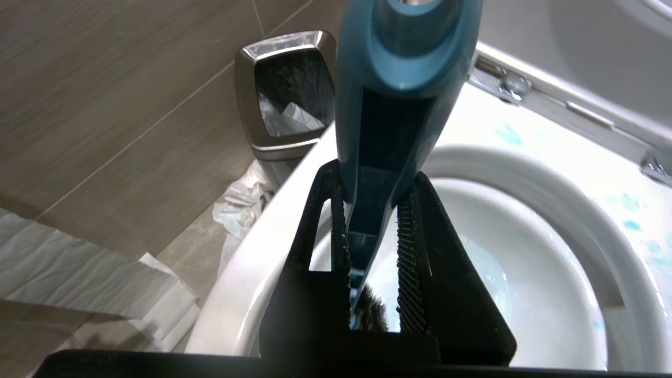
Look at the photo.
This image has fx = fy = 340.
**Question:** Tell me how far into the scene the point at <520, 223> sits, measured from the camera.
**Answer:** 0.34m.

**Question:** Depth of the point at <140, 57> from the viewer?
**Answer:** 0.47m.

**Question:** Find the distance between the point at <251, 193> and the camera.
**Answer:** 0.72m.

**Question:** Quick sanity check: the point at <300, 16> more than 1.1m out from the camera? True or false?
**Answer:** False.

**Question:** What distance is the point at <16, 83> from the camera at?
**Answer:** 0.38m.

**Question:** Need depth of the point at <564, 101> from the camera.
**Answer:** 0.30m.

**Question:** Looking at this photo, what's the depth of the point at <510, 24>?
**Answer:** 0.29m.

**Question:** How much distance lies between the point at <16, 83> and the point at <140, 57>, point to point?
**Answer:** 0.14m.

